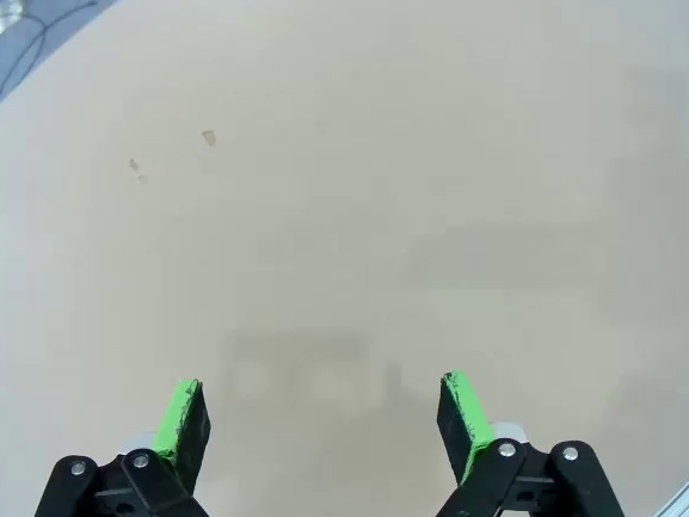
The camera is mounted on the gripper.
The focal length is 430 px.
From the look of it, the beige tabletop at pixel 344,204 is 265 mm from the camera.
From the look of it, the spot at pixel 492,131 is 263 mm from the camera.
From the look of it, the spot at pixel 629,490 is 219 mm from the camera.
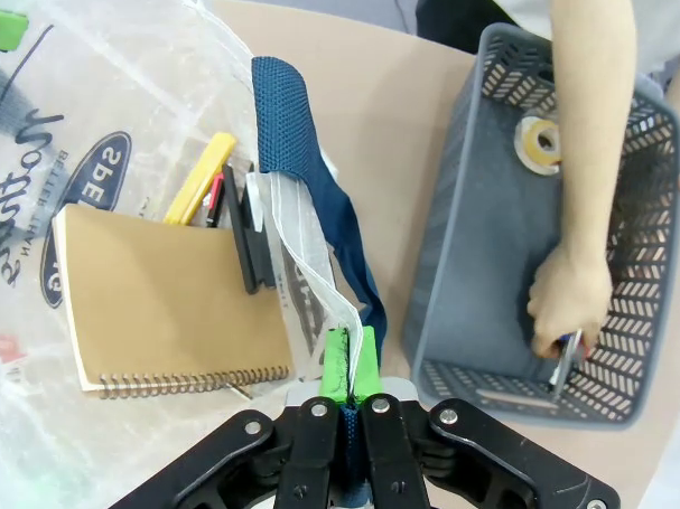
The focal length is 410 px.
From the look of it, the brown spiral notebook at pixel 161,301 is 284 mm from the camera.
From the look of it, the tape roll at pixel 541,142 is 396 mm from the camera.
From the look of it, the grey basket at pixel 474,263 is 410 mm from the camera.
